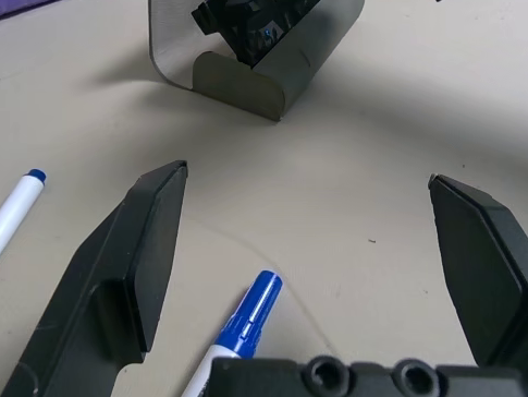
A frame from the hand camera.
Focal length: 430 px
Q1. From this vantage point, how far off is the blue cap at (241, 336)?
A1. About 13.9 centimeters from the camera.

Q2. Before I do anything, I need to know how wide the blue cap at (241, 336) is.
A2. About 1.0 centimeters, judging by the image.

